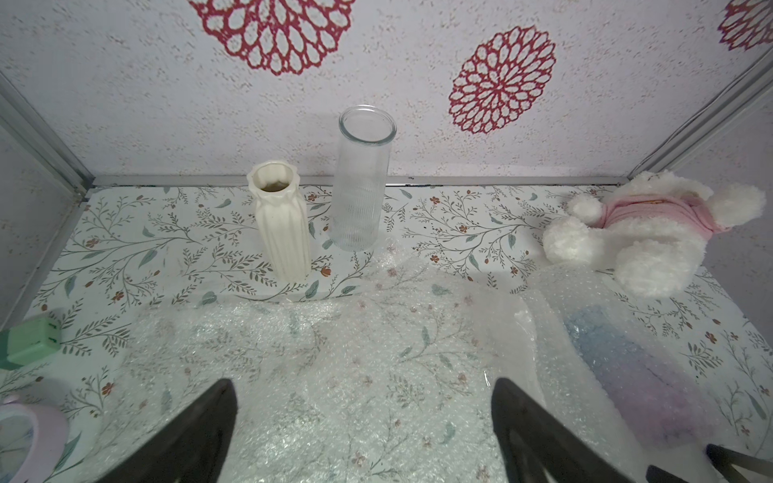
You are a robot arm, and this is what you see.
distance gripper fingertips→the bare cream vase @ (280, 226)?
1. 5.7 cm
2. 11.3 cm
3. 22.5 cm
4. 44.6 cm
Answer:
3. 22.5 cm
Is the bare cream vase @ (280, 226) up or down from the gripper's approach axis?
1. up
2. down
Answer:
2. down
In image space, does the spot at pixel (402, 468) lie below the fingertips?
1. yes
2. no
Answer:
1. yes
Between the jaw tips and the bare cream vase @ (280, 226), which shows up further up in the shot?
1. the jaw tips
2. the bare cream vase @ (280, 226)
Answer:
2. the bare cream vase @ (280, 226)
